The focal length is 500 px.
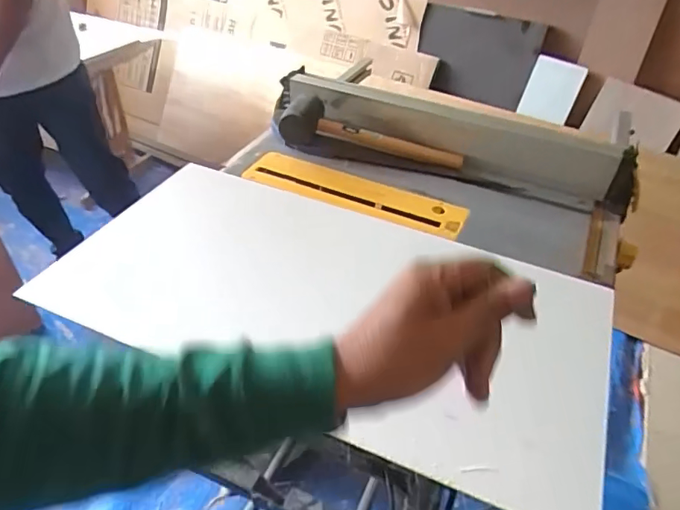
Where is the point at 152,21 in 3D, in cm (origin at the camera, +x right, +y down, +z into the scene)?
(-87.6, -108.9, 235.0)

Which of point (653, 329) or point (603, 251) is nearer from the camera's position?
point (603, 251)

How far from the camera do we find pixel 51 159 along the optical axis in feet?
6.821

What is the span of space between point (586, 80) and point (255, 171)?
1532 millimetres

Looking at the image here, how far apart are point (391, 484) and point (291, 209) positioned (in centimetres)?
40.7

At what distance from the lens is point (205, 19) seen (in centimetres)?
230.4

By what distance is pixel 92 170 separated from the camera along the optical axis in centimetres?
149.6

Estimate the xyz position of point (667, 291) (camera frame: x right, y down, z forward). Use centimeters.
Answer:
(107.8, 12.1, 165.4)

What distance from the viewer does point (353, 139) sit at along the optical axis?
0.875 meters

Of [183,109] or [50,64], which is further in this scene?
[183,109]

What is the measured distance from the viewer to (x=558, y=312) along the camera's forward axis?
58.3cm

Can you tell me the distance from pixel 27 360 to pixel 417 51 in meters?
1.927

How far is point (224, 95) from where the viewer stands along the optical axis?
2.352 m

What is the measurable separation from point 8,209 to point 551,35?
2.320m

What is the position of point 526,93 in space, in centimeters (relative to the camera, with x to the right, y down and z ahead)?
(72.4, -62.8, 195.6)

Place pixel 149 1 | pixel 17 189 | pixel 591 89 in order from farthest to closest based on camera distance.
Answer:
pixel 149 1 → pixel 591 89 → pixel 17 189

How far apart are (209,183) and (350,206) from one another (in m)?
0.221

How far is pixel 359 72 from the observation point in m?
1.268

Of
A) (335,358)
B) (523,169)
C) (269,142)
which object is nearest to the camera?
(335,358)

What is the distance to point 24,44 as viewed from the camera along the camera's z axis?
44.25 inches

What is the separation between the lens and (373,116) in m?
0.886

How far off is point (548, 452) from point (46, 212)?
5.477ft

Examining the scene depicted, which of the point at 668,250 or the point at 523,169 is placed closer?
the point at 523,169
